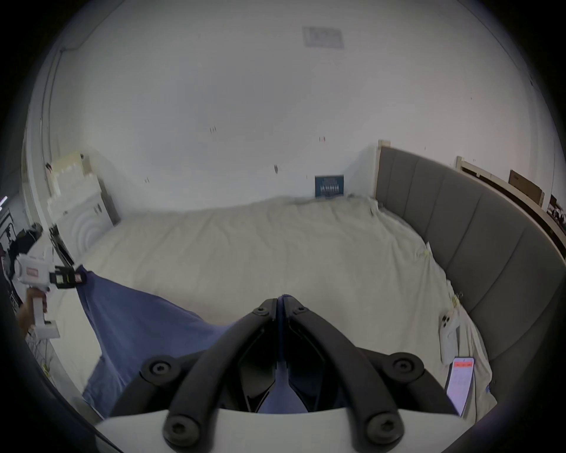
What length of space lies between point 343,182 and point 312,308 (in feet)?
2.62

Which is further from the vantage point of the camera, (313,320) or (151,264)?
(151,264)

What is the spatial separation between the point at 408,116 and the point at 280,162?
2.845 feet

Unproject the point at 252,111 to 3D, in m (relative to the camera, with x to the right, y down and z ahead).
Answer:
(-0.166, -0.621, 0.754)

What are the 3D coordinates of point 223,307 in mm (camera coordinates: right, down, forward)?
(-156, 209, 388)

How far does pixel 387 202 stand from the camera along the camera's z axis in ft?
2.35

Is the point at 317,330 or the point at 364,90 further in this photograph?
the point at 364,90

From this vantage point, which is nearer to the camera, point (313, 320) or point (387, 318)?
point (313, 320)

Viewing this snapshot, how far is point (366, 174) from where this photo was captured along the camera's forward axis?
90.6cm

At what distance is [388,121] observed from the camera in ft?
2.38

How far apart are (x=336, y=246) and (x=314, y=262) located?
0.350ft

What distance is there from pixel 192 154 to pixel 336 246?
3.131ft

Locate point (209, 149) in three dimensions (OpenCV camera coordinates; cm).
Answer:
(-43.6, -45.6, 86.2)

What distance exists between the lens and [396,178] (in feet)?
2.04

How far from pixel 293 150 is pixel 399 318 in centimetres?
88.2

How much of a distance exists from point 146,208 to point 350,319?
151.7 centimetres

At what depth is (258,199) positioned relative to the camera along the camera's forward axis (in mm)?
1016

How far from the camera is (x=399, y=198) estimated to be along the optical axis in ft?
1.99

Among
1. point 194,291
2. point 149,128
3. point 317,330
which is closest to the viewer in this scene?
point 317,330

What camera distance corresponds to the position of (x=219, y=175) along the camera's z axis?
94.2 centimetres

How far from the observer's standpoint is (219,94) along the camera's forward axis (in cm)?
69.3

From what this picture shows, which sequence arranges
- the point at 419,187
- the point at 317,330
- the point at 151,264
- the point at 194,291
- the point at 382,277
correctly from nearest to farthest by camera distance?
the point at 317,330 < the point at 382,277 < the point at 194,291 < the point at 419,187 < the point at 151,264

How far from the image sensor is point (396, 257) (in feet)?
1.44
